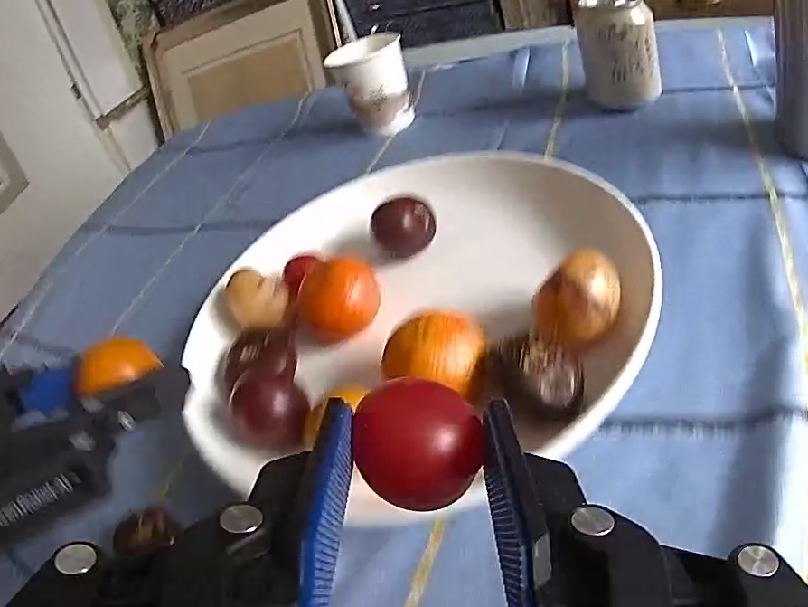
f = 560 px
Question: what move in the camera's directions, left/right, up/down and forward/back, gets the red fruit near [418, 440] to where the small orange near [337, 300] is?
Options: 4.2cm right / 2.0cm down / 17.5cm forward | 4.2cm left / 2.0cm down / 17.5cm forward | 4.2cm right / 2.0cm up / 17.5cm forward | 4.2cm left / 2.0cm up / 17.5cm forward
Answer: 4.2cm left / 2.0cm up / 17.5cm forward

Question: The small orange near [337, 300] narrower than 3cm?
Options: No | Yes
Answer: No

